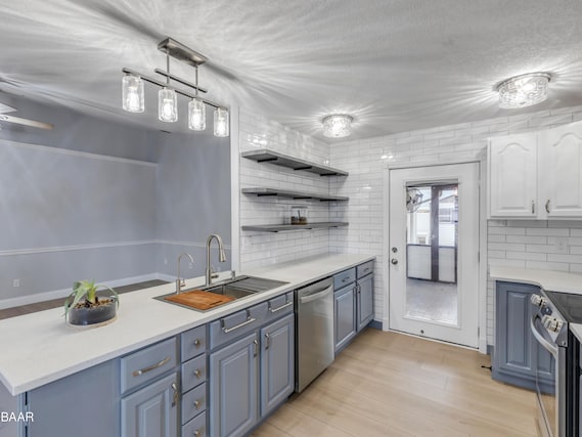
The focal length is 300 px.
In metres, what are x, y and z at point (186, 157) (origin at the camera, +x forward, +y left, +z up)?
(5.41, 1.90, 1.11)

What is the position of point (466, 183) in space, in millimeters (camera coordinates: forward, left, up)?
(3302, -1865, 370)

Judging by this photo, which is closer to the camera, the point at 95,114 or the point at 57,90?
the point at 57,90

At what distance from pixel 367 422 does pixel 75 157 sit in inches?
220

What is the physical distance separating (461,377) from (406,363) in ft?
1.50

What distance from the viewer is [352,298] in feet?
10.5

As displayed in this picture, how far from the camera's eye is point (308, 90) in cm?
241

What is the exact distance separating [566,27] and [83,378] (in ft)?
9.00

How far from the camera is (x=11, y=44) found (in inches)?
70.9

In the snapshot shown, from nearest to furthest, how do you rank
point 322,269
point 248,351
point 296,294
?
point 248,351 < point 296,294 < point 322,269

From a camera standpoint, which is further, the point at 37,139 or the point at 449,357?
the point at 37,139

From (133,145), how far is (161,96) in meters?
4.34

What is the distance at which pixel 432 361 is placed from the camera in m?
3.02

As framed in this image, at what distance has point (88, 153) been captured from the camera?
5081mm

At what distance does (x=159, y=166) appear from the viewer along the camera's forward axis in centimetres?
599

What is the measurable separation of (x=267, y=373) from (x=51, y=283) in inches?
184

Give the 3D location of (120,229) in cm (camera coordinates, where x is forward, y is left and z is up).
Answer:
(558, 324, -21)

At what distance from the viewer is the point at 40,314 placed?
155cm

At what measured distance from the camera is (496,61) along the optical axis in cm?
198

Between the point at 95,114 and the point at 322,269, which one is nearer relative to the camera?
the point at 322,269

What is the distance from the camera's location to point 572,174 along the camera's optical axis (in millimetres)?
2556

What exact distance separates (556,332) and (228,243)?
3.98 meters

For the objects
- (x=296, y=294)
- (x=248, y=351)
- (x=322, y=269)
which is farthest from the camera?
(x=322, y=269)
